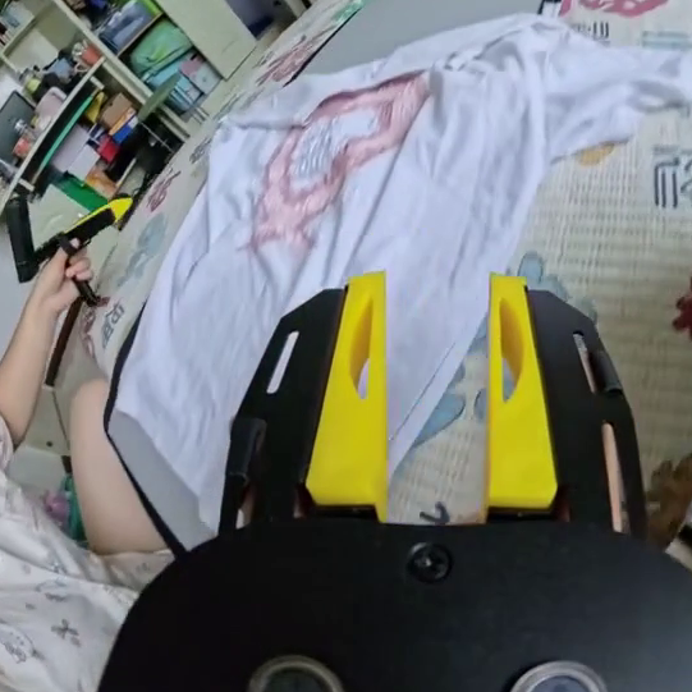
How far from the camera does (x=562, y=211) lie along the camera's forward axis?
0.41 meters

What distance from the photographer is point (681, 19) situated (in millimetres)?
312

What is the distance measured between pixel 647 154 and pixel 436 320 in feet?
1.34

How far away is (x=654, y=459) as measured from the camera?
0.28 meters

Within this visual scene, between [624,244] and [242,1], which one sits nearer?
[624,244]

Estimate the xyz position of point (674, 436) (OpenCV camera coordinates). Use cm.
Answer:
(33.9, 11.5, 27.3)

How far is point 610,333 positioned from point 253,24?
5.67 metres

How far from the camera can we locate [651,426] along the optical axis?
0.956 ft

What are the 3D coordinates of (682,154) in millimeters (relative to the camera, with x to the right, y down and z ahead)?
(476, -268, 311)

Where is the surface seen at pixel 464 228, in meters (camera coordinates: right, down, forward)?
(0.167, -0.167, 0.472)

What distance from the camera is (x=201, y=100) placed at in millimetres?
3649

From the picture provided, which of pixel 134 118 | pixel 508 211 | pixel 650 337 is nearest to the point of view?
pixel 650 337

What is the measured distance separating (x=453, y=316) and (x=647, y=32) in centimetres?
74.2

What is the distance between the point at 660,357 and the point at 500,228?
0.27 m

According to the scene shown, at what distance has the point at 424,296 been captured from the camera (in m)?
0.48

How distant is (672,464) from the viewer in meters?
0.27

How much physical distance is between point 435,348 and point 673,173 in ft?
1.41

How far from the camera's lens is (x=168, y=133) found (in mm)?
3522

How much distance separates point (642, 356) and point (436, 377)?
0.25 m

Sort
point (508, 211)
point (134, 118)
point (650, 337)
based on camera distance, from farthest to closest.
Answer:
point (134, 118), point (508, 211), point (650, 337)

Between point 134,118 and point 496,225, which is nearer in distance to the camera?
point 496,225

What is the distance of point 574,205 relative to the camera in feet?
1.30

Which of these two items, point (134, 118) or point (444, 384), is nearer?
point (444, 384)
